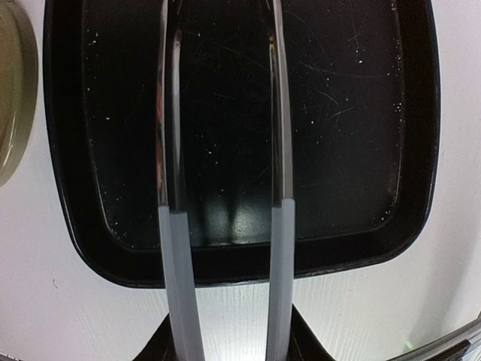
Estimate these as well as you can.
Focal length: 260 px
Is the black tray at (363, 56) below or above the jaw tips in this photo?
above
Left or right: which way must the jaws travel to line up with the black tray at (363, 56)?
right
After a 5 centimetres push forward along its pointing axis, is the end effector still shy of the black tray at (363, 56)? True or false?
true
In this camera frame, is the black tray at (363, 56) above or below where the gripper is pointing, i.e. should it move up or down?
up
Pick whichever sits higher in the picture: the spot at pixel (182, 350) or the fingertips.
the fingertips
